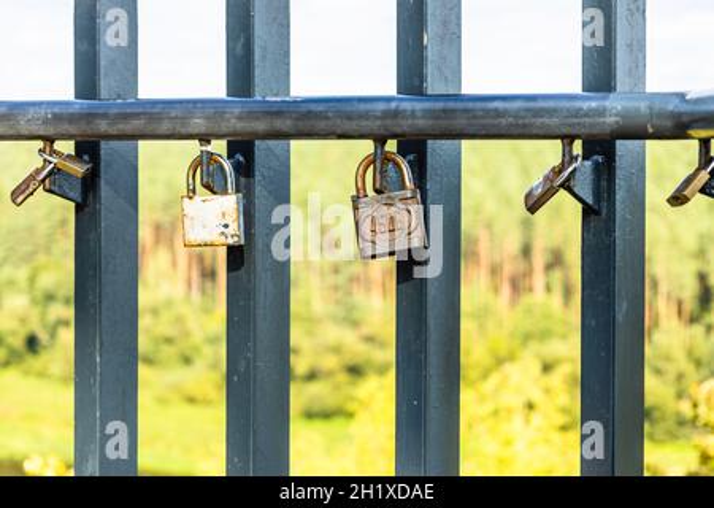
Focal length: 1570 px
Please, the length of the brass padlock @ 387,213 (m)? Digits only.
0.08

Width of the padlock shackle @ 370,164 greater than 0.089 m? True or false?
False

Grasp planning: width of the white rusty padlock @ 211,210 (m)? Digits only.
0.05

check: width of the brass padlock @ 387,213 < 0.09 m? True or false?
True

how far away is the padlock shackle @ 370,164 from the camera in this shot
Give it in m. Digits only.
1.25

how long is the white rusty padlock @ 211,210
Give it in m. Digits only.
0.07

